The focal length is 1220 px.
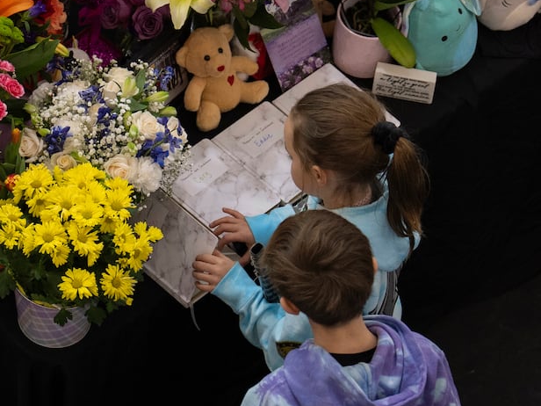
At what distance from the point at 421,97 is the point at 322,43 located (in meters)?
0.24

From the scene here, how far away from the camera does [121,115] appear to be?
2.07 m

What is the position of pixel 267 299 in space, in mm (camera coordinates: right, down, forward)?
(-6, 168, 2148)

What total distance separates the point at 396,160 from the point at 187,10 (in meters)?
0.48

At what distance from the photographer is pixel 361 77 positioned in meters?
2.65

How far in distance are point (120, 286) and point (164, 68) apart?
24.0 inches

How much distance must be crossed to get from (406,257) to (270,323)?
281mm

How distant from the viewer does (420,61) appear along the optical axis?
265 cm

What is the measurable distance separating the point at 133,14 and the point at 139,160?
361 mm

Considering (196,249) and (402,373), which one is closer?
(402,373)

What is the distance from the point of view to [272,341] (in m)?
2.11

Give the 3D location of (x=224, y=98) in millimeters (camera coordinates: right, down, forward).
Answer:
(-94, -211, 2456)

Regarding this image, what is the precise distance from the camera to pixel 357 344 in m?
1.87

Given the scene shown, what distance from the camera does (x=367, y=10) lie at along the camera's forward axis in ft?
8.69

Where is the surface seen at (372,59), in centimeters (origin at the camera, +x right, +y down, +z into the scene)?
(22, -31, 261)

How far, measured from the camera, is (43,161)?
2059mm

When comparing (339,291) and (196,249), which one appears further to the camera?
(196,249)

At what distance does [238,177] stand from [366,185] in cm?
35

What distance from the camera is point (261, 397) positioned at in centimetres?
186

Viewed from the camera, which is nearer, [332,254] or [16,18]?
[332,254]

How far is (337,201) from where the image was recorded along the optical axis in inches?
83.9
